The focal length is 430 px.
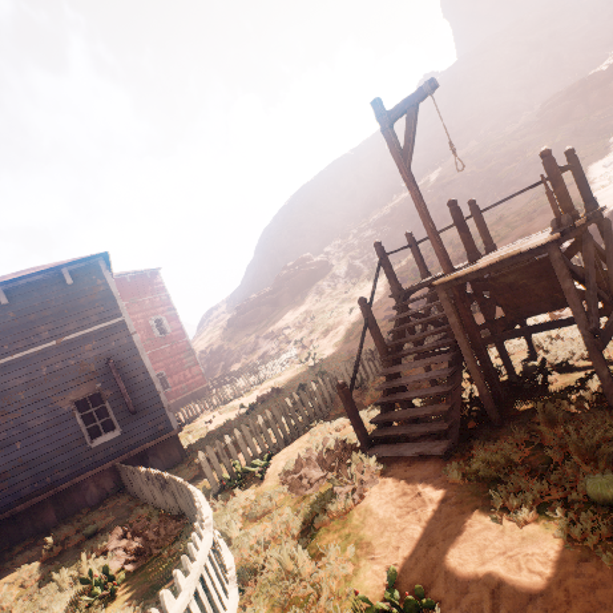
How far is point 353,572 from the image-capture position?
4.37 meters

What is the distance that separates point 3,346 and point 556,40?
71.5 m

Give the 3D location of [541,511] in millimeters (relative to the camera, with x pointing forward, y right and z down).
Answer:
(4018, 2340, 2039)

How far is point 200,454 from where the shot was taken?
895cm

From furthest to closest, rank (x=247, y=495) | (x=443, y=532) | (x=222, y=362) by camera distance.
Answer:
(x=222, y=362), (x=247, y=495), (x=443, y=532)

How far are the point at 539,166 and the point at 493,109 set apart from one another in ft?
93.3

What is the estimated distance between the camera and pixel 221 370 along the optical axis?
47418 mm

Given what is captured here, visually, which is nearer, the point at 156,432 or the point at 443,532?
the point at 443,532

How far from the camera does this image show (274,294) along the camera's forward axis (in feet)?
175

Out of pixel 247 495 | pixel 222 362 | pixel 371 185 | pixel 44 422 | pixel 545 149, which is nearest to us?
pixel 545 149

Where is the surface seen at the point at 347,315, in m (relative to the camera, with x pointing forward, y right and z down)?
(33.33, 3.31, 0.82)

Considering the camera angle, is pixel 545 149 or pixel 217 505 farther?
pixel 217 505

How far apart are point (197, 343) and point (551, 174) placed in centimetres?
5598

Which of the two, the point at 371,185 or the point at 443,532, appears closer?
the point at 443,532

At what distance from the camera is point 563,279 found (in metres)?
5.24

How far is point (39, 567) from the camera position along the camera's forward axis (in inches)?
379

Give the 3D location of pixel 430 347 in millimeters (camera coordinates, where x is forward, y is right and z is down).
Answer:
(7196, 2138, 726)

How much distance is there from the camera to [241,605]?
15.4 feet

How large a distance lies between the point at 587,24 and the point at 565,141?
35.8 m

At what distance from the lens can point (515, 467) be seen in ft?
16.4

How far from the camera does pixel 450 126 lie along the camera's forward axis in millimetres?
63802

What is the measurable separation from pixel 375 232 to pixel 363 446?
48.3 m

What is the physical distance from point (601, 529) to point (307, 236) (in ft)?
219
